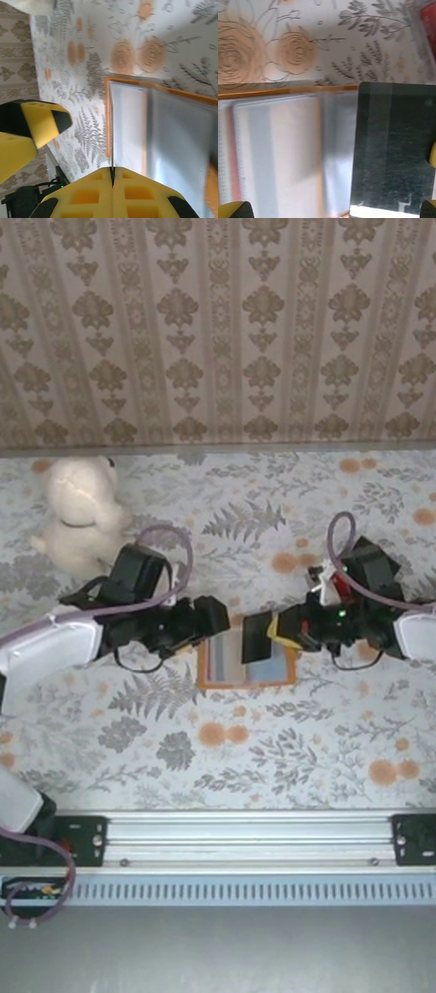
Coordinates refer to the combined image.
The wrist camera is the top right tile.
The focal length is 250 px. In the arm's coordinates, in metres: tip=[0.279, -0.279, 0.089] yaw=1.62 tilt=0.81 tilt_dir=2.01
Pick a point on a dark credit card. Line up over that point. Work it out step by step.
Dark credit card: pixel (398, 152)
Going straight down, the gripper lands at: (255, 168)
Offset right in the image ≈ 0.065 m
Offset up in the image ≈ 0.006 m
Image right, in the arm's axes = (cos(yaw), sin(yaw)) = (cos(1.62), sin(1.62)) = (-0.049, 0.999)
Image up, in the arm's axes = (-sin(yaw), cos(yaw)) = (-0.999, -0.049)
Move = offset right × image right + offset up × image up = 0.065 × (-0.049, 0.999) + 0.006 × (-0.999, -0.049) = (-0.009, 0.065) m
Target = tip + move = (0.279, -0.279) + (-0.009, 0.065) = (0.270, -0.214) m
Distance to move = √((-0.009)² + 0.065²) = 0.066 m
Already lined up (within 0.02 m)? 0.066 ≥ 0.02, so no
